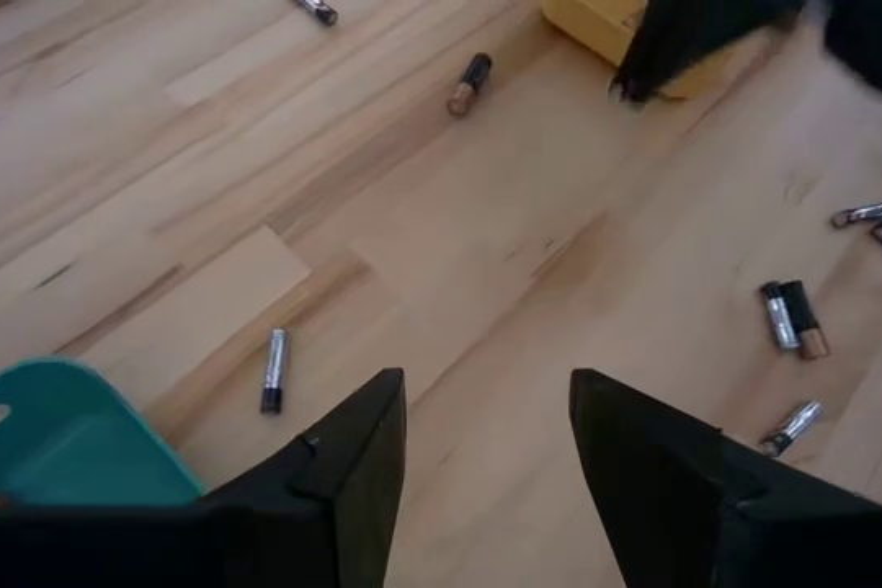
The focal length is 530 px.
- In the left-right direction, how far is the battery from the fingers? (Unit: cm) Roughly is fine. Answer in a sentence.
- Measured left/right from the fingertips, the battery sits 9 cm left.
- How much approach distance remains between the fingertips and the battery? (Unit: cm) Roughly is fine. Answer in a sentence.
- The approach depth from the fingertips to the battery is about 14 cm.
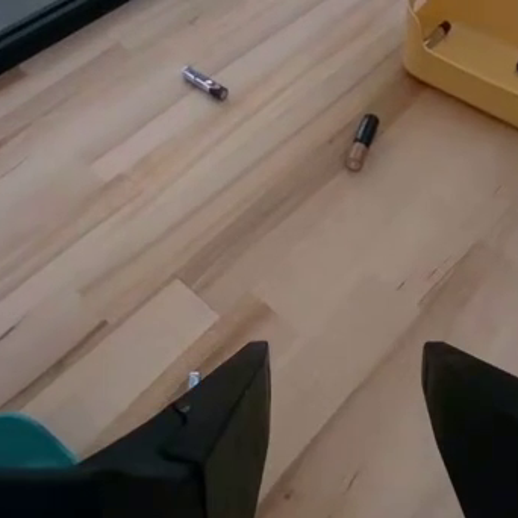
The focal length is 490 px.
- In the left-right direction, how far is the yellow tray at pixel x=514, y=55 from the fingers? (Unit: cm) Roughly is fine. Answer in a sentence.
- Measured left/right from the fingertips, the yellow tray at pixel x=514, y=55 sits 18 cm right.
- How much approach distance remains between the fingertips and the yellow tray at pixel x=514, y=55? (Unit: cm) Roughly is fine. Answer in a sentence.
- The approach depth from the fingertips to the yellow tray at pixel x=514, y=55 is about 37 cm.
